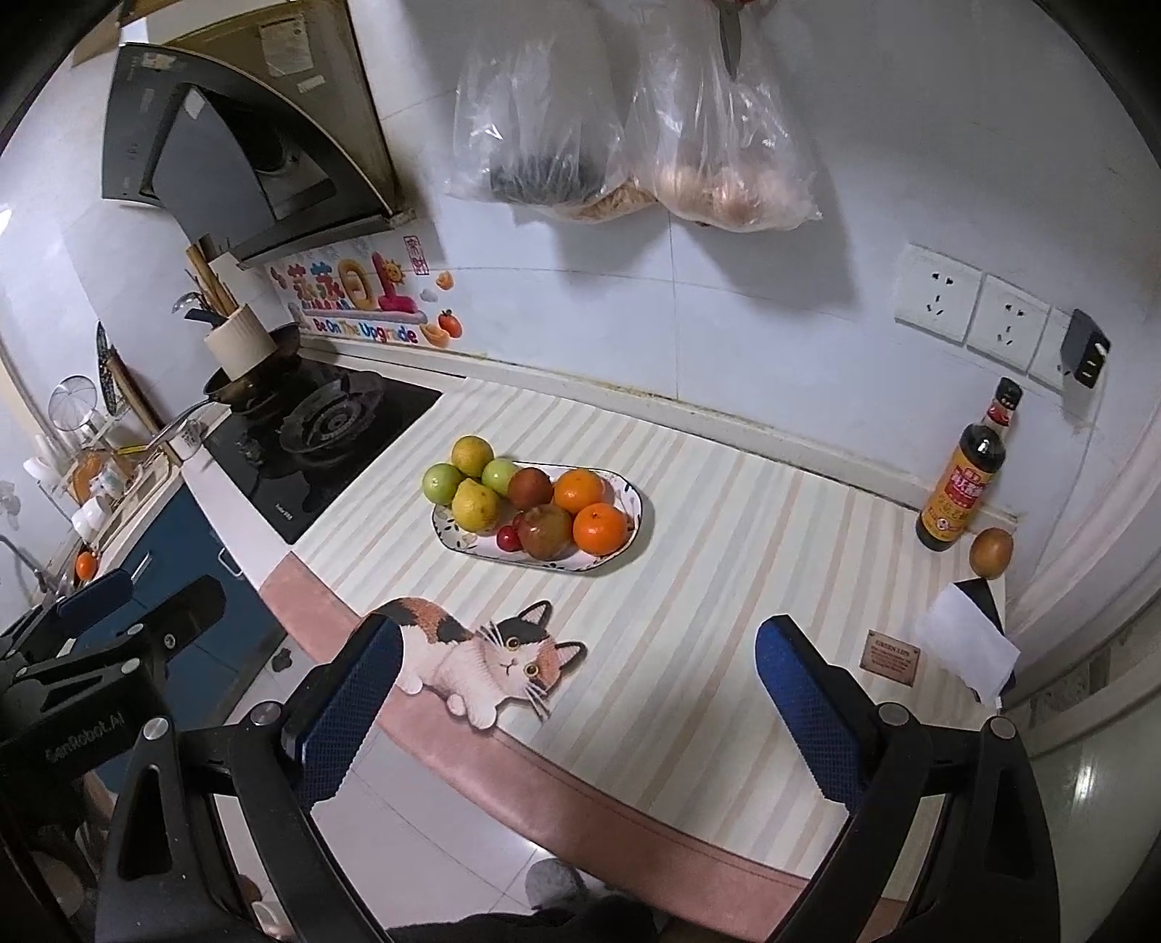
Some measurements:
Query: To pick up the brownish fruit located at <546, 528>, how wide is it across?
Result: ~5.9 cm
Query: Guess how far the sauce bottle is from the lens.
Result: ~39.5 cm
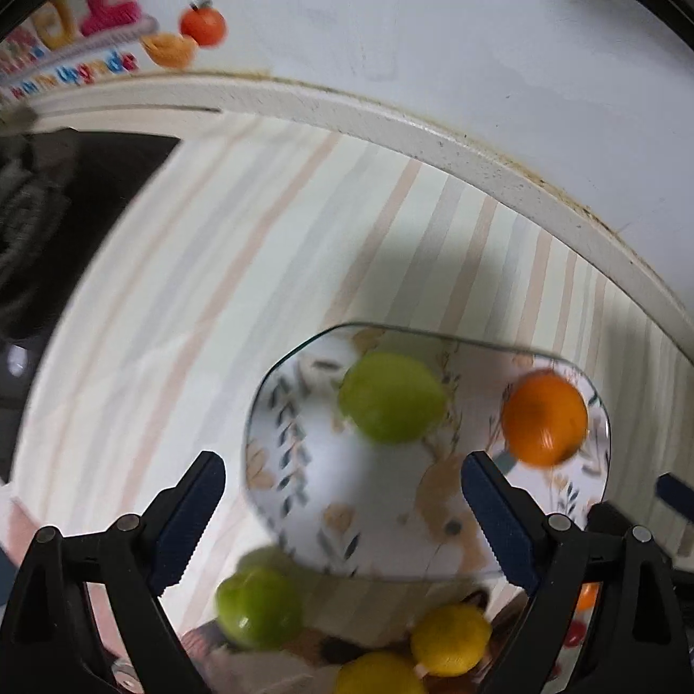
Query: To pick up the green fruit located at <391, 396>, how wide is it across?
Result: ~5.2 cm
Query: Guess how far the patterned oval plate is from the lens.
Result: ~19.4 cm
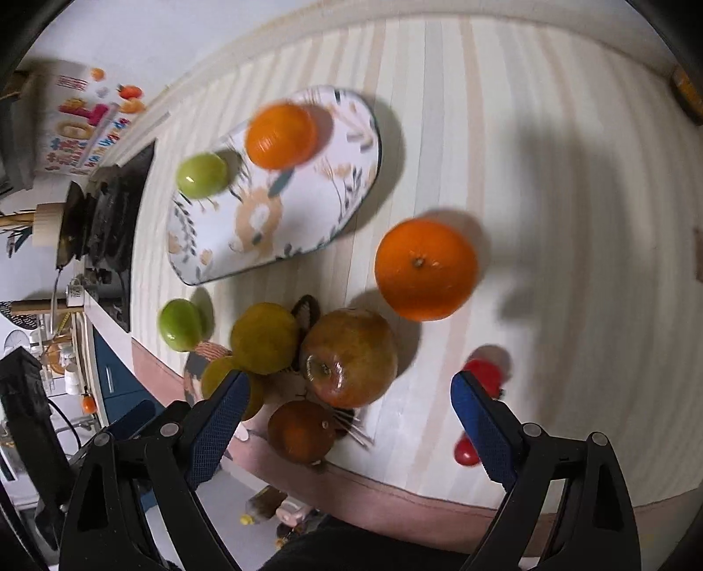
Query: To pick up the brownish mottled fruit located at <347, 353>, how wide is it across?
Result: ~5.9 cm
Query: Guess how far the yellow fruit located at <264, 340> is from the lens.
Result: ~18.7 cm
